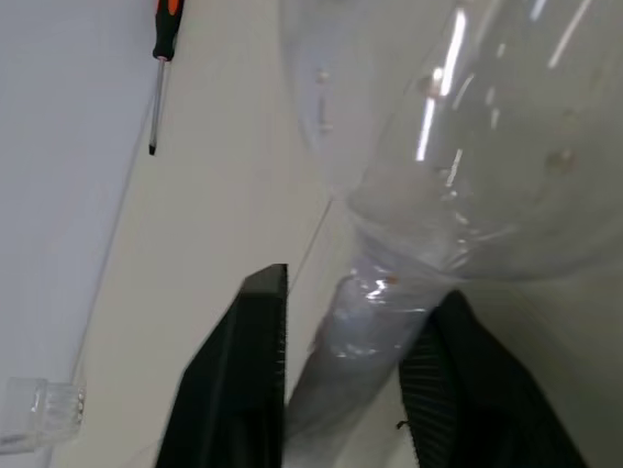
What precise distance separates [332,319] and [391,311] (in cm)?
1.2

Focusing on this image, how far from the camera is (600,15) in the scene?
0.116 metres

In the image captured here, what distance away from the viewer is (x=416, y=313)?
73 millimetres

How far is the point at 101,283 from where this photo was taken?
0.524 metres

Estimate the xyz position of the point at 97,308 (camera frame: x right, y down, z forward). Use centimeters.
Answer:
(-25.9, 9.0, 52.0)

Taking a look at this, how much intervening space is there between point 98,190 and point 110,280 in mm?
110

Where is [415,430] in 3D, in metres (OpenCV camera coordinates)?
(0.017, 0.032, 0.073)

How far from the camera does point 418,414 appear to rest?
2.84 inches

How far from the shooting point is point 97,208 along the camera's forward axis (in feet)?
1.678

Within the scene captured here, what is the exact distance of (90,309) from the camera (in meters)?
0.556

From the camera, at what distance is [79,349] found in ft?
1.841

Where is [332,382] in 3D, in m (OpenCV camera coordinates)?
(0.004, 0.028, 0.083)

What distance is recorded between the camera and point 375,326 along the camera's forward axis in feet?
0.248

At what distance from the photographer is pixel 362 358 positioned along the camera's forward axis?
0.257 feet
